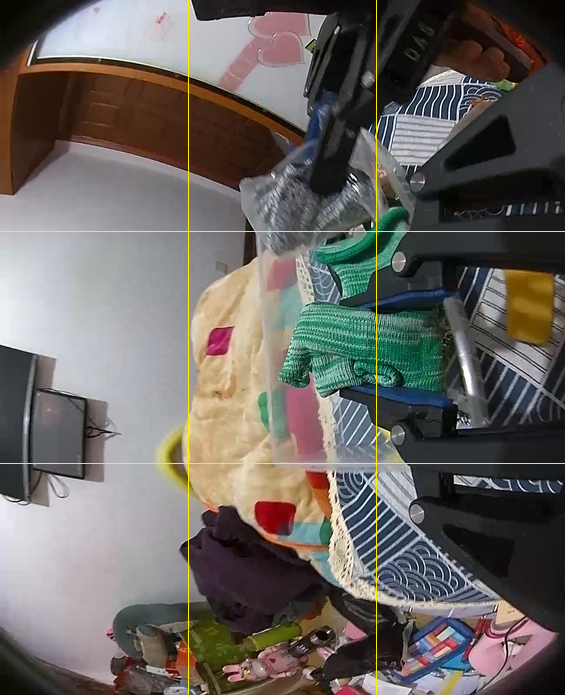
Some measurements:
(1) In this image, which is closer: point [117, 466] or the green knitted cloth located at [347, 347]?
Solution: the green knitted cloth located at [347, 347]
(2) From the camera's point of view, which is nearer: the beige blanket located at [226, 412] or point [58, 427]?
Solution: the beige blanket located at [226, 412]
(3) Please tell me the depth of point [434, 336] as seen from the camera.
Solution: 0.090 meters
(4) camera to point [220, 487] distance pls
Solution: 0.568 meters
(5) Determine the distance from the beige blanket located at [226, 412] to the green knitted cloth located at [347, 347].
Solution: 0.556 meters
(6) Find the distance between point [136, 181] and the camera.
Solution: 1.586 meters
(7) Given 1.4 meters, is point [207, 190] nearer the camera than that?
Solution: no
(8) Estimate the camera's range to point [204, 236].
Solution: 1.830 meters
